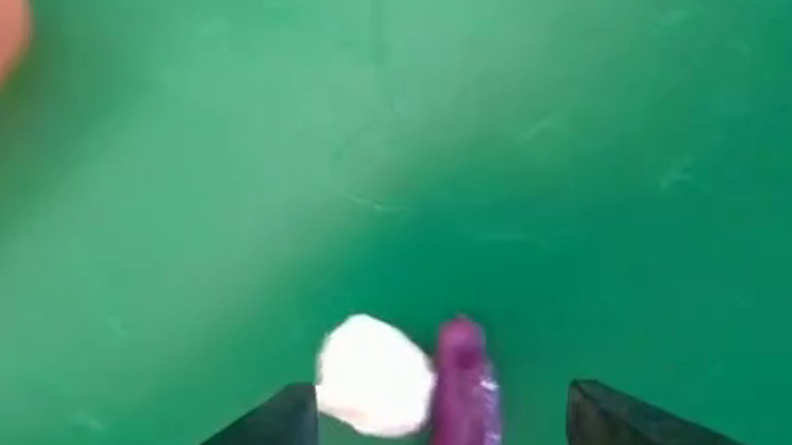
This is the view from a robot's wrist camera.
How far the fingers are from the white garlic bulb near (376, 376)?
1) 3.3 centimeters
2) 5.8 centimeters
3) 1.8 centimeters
2)
